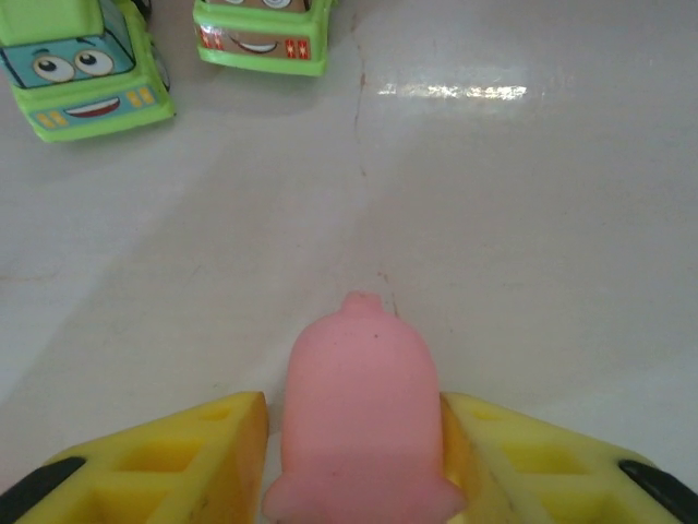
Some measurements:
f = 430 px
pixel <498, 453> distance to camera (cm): 6.6
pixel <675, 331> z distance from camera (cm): 9.8
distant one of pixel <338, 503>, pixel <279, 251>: pixel <279, 251>
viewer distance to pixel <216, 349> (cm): 9.7
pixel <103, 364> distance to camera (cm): 9.6
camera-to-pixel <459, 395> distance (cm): 8.8
